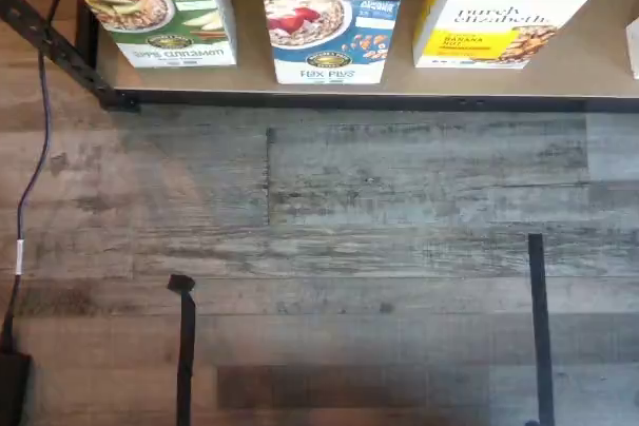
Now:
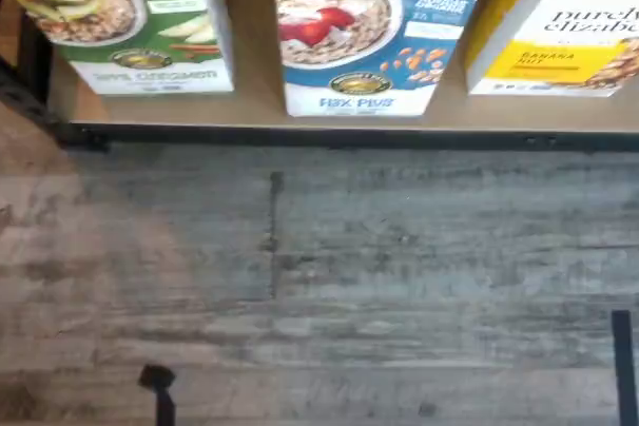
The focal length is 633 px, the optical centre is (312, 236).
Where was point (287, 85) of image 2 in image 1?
[275, 61]
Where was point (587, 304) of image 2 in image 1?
[509, 229]
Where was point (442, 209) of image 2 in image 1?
[399, 156]
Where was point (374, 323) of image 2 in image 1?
[346, 243]
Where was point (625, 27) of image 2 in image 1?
[512, 20]
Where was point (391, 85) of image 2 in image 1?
[351, 61]
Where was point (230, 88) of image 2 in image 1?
[233, 62]
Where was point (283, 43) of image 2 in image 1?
[271, 31]
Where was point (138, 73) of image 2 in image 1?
[166, 51]
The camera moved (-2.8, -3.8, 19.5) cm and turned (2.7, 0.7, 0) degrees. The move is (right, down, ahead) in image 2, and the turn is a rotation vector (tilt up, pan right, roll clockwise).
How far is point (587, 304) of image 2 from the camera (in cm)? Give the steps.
Match in image 1: (509, 229)
Lens distortion: small
With the camera's turn undone = (509, 229) rotated by (-2.7, -0.7, 0) degrees = (501, 259)
Disparity in x = 501 - 587 = -86 px
Pixels from centre = 501 - 312 = 189 px
Depth = (focal length · move right - pixels from centre · move ahead) / disparity = (633 · (-2.8) - 189 · 19.5) / (-86) = (-1772.4 - 3685.5) / (-86) = -5457.9 / (-86) = 63.5 cm
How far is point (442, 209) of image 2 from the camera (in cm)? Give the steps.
Match in image 1: (399, 156)
Lens distortion: small
With the camera's turn undone = (399, 156) rotated by (-2.7, -0.7, 0) degrees = (391, 186)
Disparity in x = 391 - 442 = -51 px
Pixels from centre = 391 - 312 = 79 px
Depth = (focal length · move right - pixels from centre · move ahead) / disparity = (633 · (-2.8) - 79 · 19.5) / (-51) = (-1772.4 - 1540.5) / (-51) = -3312.9 / (-51) = 65.0 cm
